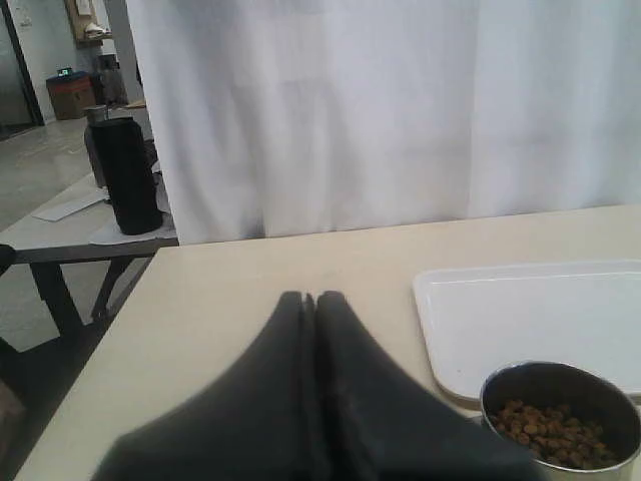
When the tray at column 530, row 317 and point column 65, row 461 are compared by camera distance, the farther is the tray at column 530, row 317.
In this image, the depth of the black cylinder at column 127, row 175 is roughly 84 cm.
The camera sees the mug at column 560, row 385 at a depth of 35 cm.
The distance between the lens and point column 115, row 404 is 46 cm.
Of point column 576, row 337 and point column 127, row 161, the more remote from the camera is point column 127, row 161.
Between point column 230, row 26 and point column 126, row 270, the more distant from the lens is point column 126, row 270.
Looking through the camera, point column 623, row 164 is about 72 cm away.
